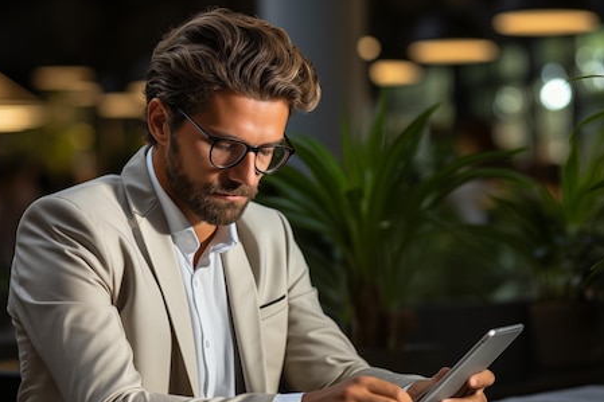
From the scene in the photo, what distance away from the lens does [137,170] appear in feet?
8.55

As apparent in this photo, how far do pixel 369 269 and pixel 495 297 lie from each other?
247 centimetres

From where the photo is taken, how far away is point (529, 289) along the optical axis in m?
6.46

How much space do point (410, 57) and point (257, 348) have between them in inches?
394

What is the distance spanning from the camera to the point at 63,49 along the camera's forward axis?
17.4 meters

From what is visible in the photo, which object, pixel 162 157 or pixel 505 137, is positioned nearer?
pixel 162 157

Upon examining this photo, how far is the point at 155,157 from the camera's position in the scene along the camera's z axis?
2624mm

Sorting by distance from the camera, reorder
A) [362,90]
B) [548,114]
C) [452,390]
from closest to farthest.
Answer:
[452,390] → [362,90] → [548,114]

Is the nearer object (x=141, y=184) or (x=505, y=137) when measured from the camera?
(x=141, y=184)

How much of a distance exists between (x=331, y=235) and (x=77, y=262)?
155cm

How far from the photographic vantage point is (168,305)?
8.19ft

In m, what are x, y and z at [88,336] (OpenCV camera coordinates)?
(-0.35, 0.22, 2.31)

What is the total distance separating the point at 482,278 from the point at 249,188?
342 cm

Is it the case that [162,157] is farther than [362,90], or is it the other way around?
[362,90]

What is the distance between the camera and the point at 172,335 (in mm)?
2507

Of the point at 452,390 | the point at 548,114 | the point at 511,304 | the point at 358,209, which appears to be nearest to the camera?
the point at 452,390

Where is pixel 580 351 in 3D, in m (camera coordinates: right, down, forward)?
(0.86, 0.46, 4.32)

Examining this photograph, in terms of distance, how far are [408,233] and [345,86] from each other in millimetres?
2018

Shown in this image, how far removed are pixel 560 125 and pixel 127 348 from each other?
42.3 feet

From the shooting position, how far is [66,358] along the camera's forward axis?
7.62 feet

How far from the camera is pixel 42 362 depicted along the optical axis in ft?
8.09

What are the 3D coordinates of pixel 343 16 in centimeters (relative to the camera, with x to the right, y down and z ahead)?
(17, -75, 576)

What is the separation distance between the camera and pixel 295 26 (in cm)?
572
